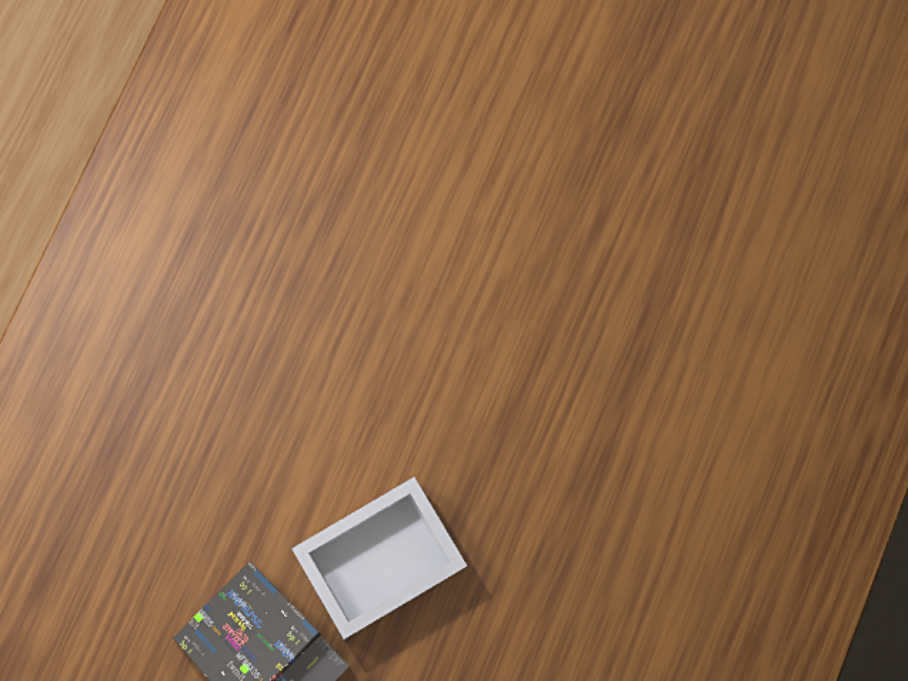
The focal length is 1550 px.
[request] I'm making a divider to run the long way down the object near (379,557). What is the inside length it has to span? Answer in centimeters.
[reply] 8.0 cm
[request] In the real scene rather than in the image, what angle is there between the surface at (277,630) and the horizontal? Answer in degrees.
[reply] 33°
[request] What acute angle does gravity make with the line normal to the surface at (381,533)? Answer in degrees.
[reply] 0°
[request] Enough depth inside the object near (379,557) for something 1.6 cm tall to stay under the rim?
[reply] yes
